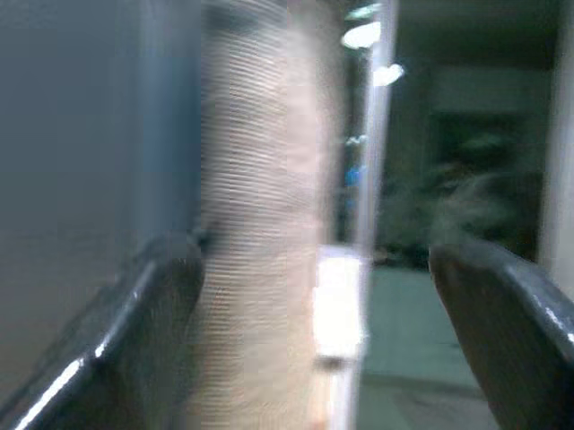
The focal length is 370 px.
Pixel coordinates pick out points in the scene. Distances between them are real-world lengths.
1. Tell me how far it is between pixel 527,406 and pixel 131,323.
6.9 cm
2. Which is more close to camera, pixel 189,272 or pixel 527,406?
pixel 527,406
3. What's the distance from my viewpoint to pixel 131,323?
6.2 cm
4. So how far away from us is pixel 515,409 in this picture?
6.4 cm
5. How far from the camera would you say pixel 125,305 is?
6.3 cm
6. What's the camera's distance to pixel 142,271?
6.9 cm
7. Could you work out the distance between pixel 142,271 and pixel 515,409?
7.3 cm
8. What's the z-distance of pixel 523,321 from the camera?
6.4 cm
